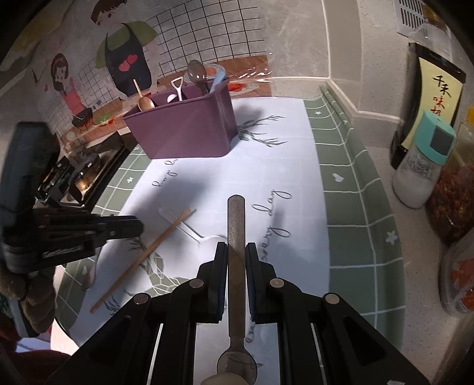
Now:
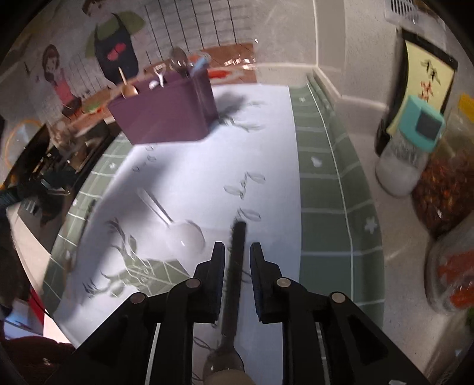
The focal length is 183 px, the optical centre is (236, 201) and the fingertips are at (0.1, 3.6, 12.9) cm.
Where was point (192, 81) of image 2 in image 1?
[213, 96]
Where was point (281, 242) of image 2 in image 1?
[310, 257]
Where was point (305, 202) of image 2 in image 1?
[330, 218]
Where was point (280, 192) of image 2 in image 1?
[306, 208]
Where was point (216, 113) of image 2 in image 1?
[236, 128]
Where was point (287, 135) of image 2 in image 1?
[308, 150]
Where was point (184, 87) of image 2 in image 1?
[205, 101]
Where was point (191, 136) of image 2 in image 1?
[213, 152]
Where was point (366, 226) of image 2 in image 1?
[387, 239]
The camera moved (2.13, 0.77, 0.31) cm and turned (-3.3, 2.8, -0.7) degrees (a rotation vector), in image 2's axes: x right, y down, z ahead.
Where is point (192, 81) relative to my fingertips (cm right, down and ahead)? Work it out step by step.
Match in image 1: (213, 96)
Lens distortion: too large to triangulate
Depth by eye: about 19.9 cm
Right of the camera: about -5.8 cm
Down from the camera: about -15.9 cm
Offset = (right, down, depth) - fingertips = (-5.8, -15.9, 19.9) - (0.1, 3.6, 12.9) = (-5.9, -19.5, 7.0) cm
Would closing now pinch that exact spot? no
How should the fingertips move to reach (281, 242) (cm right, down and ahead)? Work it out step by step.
Match in image 1: (310, 257)
Lens distortion: too large to triangulate
Depth by eye: about 16.2 cm
Right of the camera: about 4.2 cm
Down from the camera: about 3.8 cm
Offset = (right, down, depth) - fingertips = (4.2, 3.8, 16.2) - (0.1, 3.6, 12.9) = (4.1, 0.2, 3.3) cm
Would closing now pinch that exact spot? no
